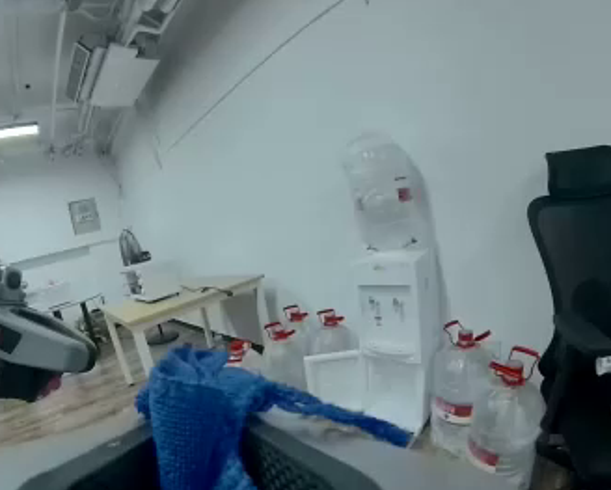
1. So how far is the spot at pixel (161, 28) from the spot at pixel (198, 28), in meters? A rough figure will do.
0.4 meters
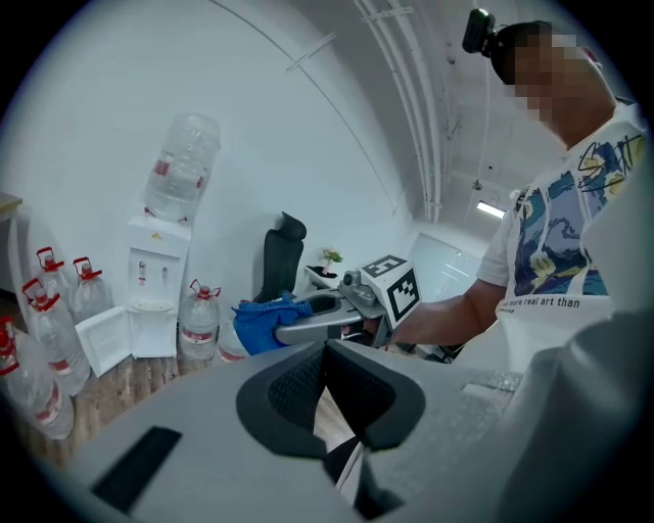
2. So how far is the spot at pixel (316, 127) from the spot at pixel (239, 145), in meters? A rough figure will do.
0.6 meters
